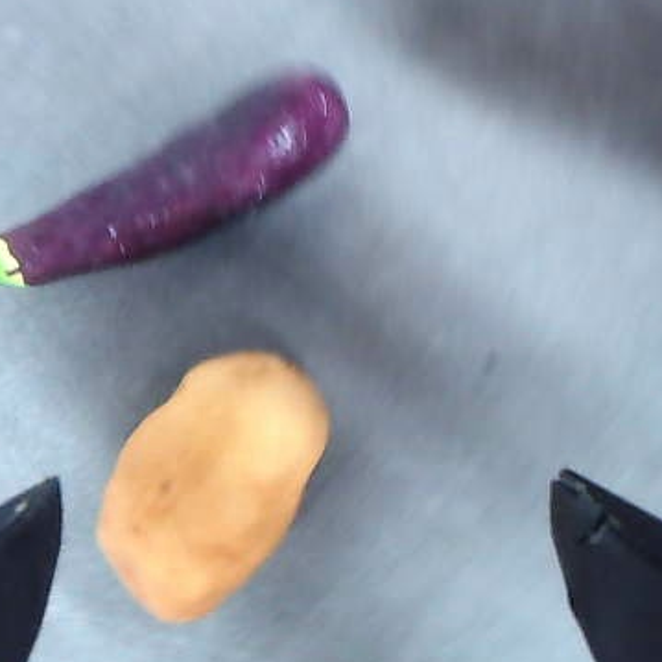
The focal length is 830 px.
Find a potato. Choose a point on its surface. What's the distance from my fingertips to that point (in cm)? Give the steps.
Where the fingertips would meet: at (308, 502), depth ≈ 13.3 cm
Potato: at (207, 484), depth ≈ 26.4 cm
Ahead = object depth - fingertip depth = 26.4 - 13.3 = 13.1 cm
Right of the fingertips ≈ -3.2 cm
Down from the fingertips ≈ 2.1 cm
Straight-line distance = sqrt(ahead^2 + right^2 + down^2) = sqrt(13.1^2 + (-3.2)^2 + 2.1^2) = 13.6 cm
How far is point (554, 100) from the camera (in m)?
0.323
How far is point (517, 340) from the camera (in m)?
0.302
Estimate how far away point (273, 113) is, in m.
0.315
